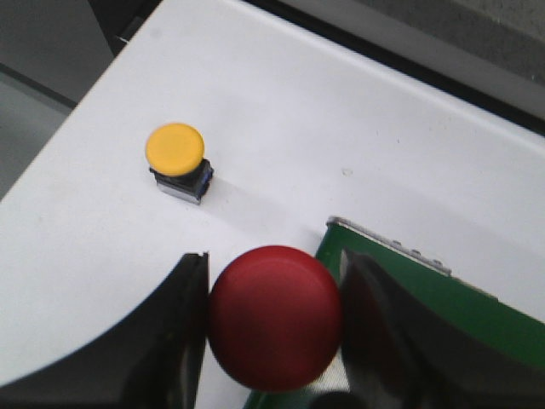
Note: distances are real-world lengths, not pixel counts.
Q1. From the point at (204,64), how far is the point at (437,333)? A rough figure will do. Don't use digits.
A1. Thirty-five centimetres.

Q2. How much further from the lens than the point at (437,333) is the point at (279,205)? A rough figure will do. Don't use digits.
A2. Twenty-six centimetres.

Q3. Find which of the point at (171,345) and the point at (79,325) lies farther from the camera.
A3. The point at (79,325).

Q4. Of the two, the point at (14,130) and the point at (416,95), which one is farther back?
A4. The point at (14,130).

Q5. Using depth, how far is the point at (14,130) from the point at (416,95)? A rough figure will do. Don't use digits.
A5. One hundred sixteen centimetres.

